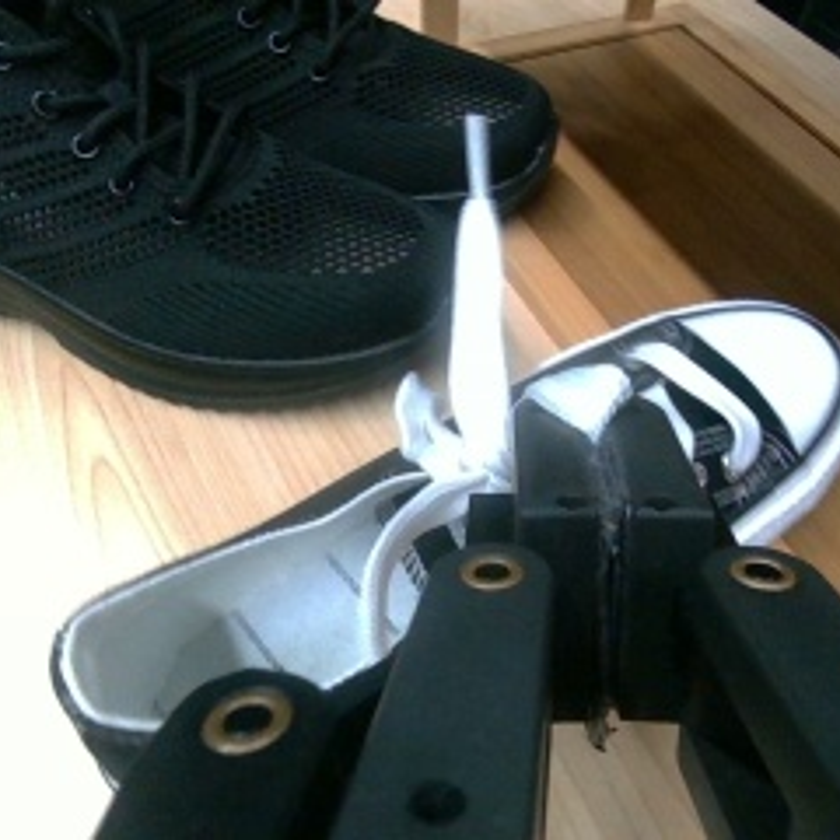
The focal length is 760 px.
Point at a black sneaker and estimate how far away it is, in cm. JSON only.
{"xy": [19, 183], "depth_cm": 24.7}
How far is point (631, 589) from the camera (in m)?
0.083
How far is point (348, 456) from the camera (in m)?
0.277
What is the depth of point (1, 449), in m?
0.266
